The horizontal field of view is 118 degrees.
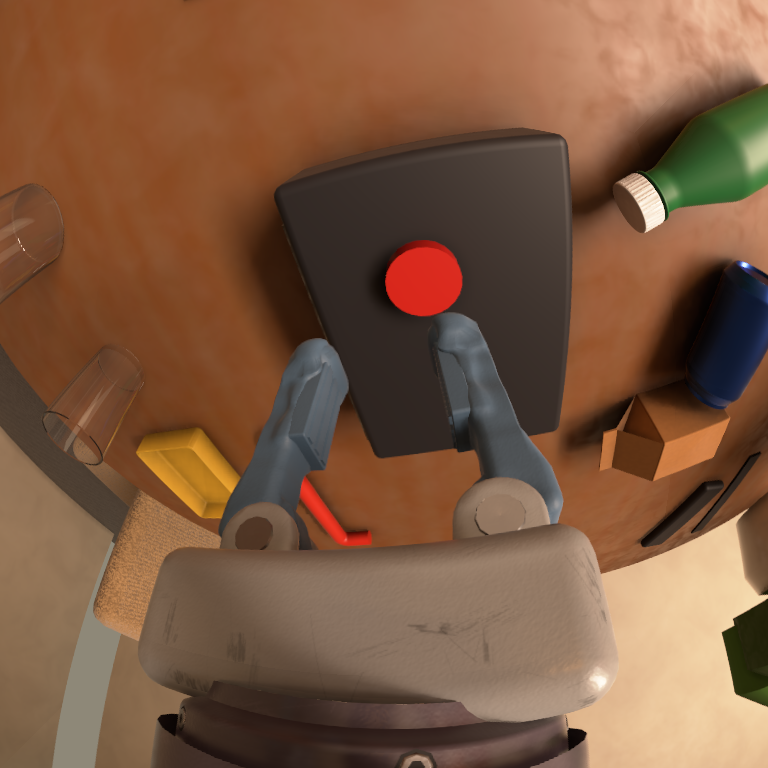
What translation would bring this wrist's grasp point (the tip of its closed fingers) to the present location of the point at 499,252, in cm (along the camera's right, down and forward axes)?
(5.5, -5.4, 4.3)

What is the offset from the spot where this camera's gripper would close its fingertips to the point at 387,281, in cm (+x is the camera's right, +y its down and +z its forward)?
(0.1, -3.8, 4.5)

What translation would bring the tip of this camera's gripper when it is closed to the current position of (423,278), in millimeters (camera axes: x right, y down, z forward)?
(18, -39, 44)

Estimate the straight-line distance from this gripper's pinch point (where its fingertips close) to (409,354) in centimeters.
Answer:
8.7

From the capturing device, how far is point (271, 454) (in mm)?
91

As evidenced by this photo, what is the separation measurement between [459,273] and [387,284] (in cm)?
3.4

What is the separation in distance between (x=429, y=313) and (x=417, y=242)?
0.036 meters

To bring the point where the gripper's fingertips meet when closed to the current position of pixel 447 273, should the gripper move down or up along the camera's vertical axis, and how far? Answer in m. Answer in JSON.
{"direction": "up", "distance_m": 0.041}

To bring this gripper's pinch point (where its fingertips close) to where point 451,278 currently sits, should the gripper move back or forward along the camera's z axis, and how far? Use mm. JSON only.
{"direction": "forward", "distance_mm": 43}

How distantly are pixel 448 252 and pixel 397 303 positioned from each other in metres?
0.035

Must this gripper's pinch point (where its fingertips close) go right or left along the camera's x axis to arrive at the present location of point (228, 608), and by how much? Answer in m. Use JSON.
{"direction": "left", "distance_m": 0.023}

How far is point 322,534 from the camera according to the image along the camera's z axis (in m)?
0.492

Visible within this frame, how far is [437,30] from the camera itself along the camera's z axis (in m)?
0.135

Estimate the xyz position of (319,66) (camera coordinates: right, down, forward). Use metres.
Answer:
(-0.036, -0.175, 0.151)

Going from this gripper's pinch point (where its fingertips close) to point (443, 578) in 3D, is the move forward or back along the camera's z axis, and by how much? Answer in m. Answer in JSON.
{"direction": "back", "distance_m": 0.080}

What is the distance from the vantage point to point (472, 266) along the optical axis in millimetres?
171

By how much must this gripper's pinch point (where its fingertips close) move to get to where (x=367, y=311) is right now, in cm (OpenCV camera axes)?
(-0.9, -2.8, 6.8)

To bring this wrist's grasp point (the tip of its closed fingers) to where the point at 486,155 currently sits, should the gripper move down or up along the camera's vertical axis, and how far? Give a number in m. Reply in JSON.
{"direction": "up", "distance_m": 0.089}

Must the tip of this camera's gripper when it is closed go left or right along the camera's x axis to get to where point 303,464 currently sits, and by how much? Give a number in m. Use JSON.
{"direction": "left", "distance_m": 0.022}

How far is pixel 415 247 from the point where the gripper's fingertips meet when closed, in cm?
6.3
